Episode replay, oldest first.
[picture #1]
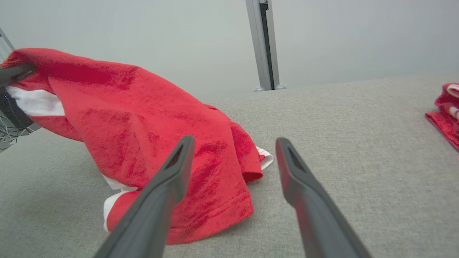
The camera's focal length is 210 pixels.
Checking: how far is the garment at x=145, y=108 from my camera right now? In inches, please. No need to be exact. ~8 in
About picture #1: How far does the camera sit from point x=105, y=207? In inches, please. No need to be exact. ~8 in
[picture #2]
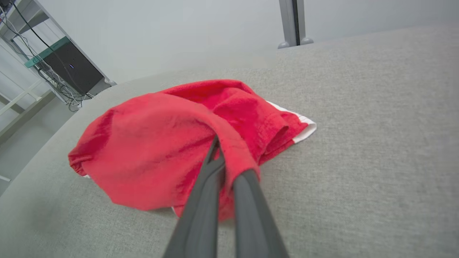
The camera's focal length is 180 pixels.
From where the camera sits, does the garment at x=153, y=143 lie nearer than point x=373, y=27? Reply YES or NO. YES
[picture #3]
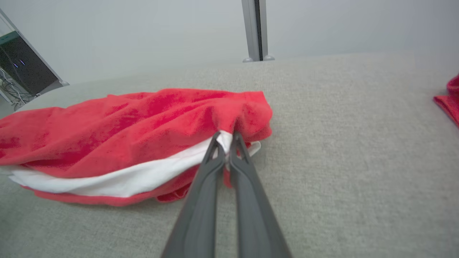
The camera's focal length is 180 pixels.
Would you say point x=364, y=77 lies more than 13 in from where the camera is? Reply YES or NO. NO
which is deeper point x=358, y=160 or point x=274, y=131 point x=274, y=131
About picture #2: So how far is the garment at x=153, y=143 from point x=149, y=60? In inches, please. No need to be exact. ~31 in
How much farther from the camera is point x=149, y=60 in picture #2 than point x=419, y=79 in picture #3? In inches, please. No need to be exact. 24 in
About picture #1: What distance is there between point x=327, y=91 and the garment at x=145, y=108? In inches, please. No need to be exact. ~11 in
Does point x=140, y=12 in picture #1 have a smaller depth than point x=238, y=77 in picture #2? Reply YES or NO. NO
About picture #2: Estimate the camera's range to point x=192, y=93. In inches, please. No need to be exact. ~10 in
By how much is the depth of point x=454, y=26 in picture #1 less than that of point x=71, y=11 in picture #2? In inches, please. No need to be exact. 10 in
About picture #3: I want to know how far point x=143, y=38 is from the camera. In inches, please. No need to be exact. ~25 in
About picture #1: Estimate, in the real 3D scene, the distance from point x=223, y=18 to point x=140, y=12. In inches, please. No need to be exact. ~10 in
